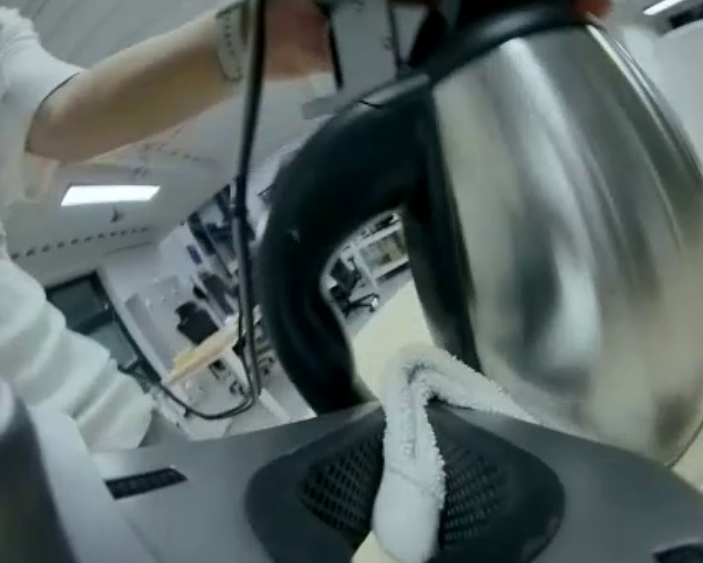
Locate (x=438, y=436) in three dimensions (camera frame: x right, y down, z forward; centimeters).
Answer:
(3.1, 6.1, 8.4)

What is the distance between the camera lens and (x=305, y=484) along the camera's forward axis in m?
0.057

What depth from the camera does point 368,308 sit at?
2.971m

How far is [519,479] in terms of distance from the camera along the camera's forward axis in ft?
0.143

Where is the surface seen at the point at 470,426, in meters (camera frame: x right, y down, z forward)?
(0.038, 0.050, 0.071)

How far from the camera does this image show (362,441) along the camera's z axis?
8.0 cm

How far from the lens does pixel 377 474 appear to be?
0.287 feet

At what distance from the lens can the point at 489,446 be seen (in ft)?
0.193

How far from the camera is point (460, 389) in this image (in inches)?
3.60

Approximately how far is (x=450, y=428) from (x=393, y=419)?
0.072ft

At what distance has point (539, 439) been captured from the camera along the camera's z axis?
5.4 centimetres

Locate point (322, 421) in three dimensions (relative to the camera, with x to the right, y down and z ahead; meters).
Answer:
(-0.012, 0.049, 0.084)

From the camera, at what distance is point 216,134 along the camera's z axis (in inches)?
106.40
